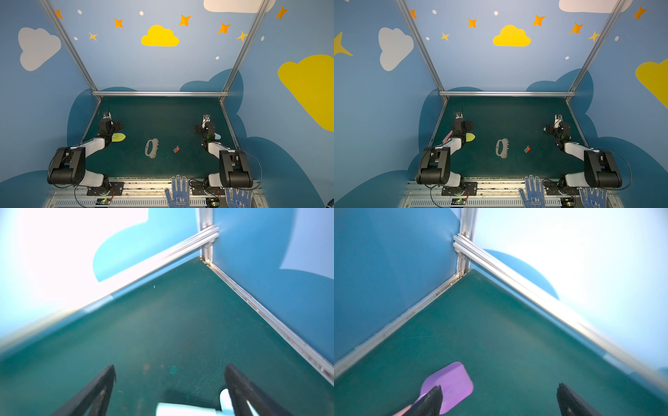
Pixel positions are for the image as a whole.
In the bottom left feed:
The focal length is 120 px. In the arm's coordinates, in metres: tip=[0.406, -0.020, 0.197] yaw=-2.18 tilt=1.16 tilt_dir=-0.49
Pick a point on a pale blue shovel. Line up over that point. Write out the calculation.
Pale blue shovel: pixel (184, 409)
Going straight down, the gripper lands at: (193, 390)
Gap right in the picture ≈ -0.016 m
Gap up in the picture ≈ -0.027 m
Picture right, in the arm's axes = (cos(yaw), sin(yaw)) = (cos(-2.18), sin(-2.18)) = (-0.572, -0.820)
Picture up, in the arm's axes = (-sin(yaw), cos(yaw)) = (0.820, -0.572)
Move = gap right × picture right + gap up × picture up = -0.016 × (-0.572, -0.820) + (-0.027) × (0.820, -0.572) = (-0.013, 0.029) m
New position = tip + move = (0.406, -0.020) + (-0.013, 0.029) = (0.393, 0.009) m
Length of the move = √((-0.013)² + 0.029²) = 0.032 m
Lined up already (within 0.02 m)? 0.032 ≥ 0.02, so no
